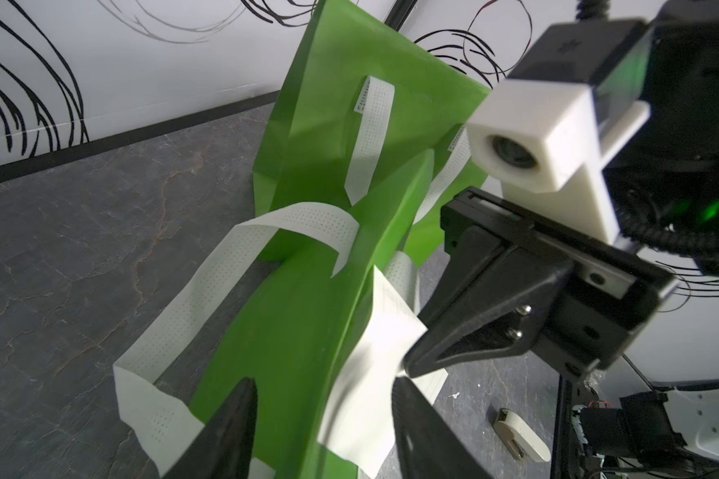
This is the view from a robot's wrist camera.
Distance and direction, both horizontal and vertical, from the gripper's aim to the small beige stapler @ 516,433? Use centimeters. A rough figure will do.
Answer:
right: 27; down: 31
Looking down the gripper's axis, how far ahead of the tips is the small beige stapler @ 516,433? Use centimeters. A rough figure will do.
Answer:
16
